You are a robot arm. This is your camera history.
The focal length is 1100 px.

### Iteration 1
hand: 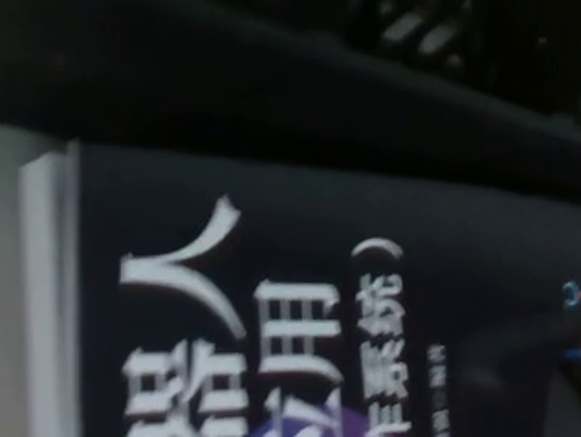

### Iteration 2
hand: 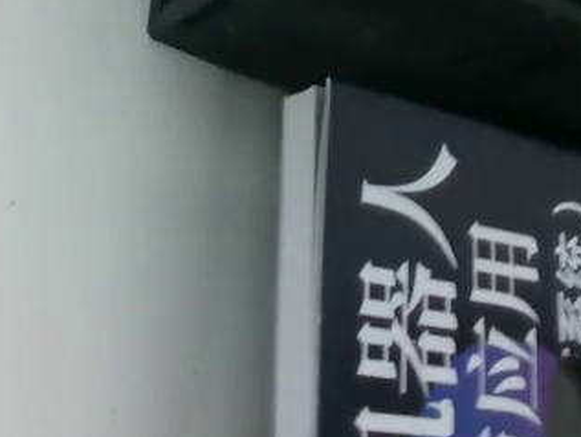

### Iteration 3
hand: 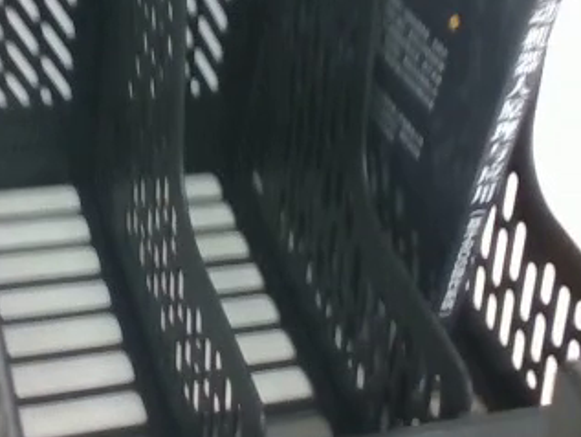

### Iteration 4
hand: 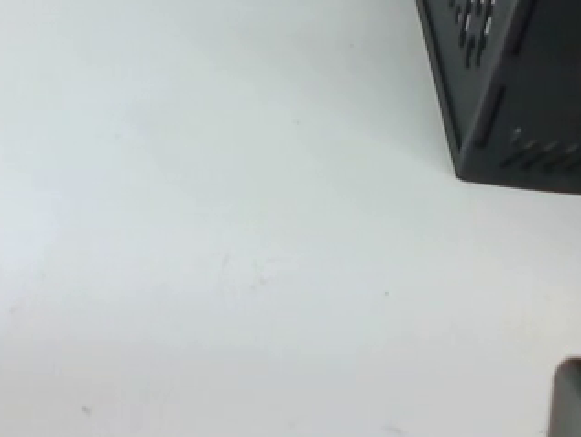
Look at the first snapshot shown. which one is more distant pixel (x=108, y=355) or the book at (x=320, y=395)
book at (x=320, y=395)
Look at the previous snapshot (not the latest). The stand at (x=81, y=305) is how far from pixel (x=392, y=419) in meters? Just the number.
0.164
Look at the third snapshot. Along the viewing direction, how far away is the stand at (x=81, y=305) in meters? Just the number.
0.551
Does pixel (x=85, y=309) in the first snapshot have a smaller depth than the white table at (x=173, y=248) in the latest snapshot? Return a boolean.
true
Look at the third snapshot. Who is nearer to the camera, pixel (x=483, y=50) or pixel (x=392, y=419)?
pixel (x=483, y=50)
